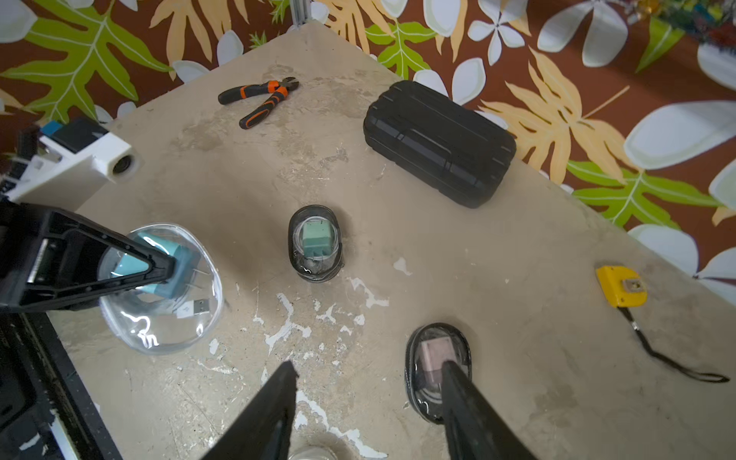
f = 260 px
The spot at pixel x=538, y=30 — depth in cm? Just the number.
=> 38.8
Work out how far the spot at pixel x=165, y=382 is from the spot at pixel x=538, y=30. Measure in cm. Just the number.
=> 68.2
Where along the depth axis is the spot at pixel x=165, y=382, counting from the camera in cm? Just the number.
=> 31.4
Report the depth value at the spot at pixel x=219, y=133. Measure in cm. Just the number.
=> 48.3
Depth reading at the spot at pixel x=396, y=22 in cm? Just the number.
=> 53.4
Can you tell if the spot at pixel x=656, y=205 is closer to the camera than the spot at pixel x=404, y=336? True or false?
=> false
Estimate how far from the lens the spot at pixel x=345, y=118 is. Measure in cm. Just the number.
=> 52.0
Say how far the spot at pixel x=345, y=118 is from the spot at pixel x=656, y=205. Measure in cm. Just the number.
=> 55.0
